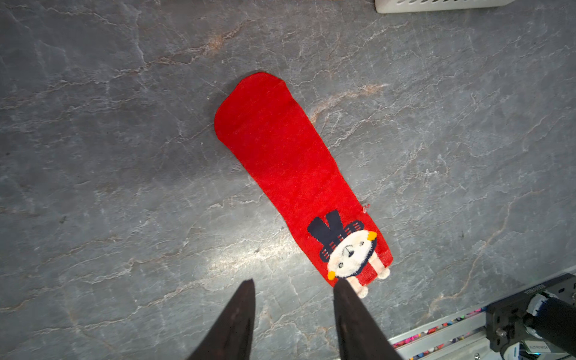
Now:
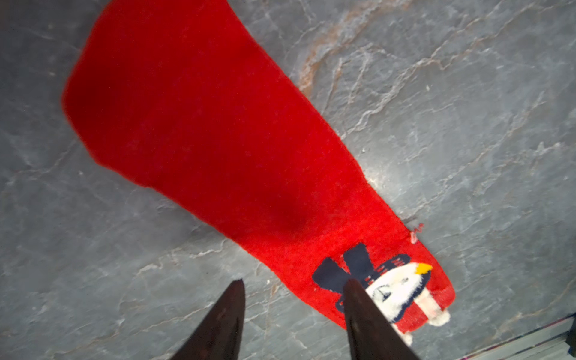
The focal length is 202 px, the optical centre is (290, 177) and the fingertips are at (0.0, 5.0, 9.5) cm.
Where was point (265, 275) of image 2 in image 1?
[279, 224]
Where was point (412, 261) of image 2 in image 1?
[365, 228]
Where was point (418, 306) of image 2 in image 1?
[370, 265]
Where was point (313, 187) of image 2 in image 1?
[312, 170]
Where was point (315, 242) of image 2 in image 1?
[311, 204]
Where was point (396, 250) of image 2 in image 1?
[355, 217]
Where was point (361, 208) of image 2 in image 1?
[336, 187]
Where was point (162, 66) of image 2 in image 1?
[256, 103]
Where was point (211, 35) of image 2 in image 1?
[277, 95]
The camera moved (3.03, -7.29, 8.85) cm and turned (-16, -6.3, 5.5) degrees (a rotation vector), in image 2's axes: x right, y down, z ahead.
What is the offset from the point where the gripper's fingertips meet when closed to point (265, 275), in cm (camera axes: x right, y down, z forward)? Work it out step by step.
In image 1: (279, 224)
Lens distortion: small
With the camera's turn undone = (279, 224) rotated by (16, 6.3, -5.5) degrees = (303, 167)
Shift in y = 167 − 275 = -108 px
Pixels from centre = 167 − 177 = -10 px
Depth = (focal length × move down − pixels from centre × move ahead) ÷ shift = (202 × (-7.29) − (-10) × 8.85) ÷ (-108) = (-1472.58 − (-88.5)) ÷ (-108) = -1384.08 ÷ (-108) = 12.8 cm
Right of the camera ≈ -1.6 cm
Down from the camera ≈ 5.8 cm
From the fingertips = (right, down, depth) − fingertips = (-1.6, 5.8, 12.8) − (0.0, 5.0, 9.5) = (-1.6, 0.8, 3.3) cm
Between the fingers? no
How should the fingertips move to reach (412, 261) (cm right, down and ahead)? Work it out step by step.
In image 1: (365, 228)
Lens distortion: small
With the camera's turn undone = (365, 228) rotated by (16, 6.3, -5.5) degrees = (391, 163)
Shift in y = 163 − 261 = -98 px
Pixels from centre = 163 − 177 = -14 px
Depth = (focal length × move down − pixels from centre × move ahead) ÷ shift = (202 × (-7.29) − (-14) × 8.85) ÷ (-98) = (-1472.58 − (-123.9)) ÷ (-98) = -1348.68 ÷ (-98) = 13.8 cm
Right of the camera ≈ 8.4 cm
Down from the camera ≈ 5.4 cm
From the fingertips = (right, down, depth) − fingertips = (8.4, 5.4, 13.8) − (0.0, 5.0, 9.5) = (8.4, 0.4, 4.3) cm
Between the fingers? no
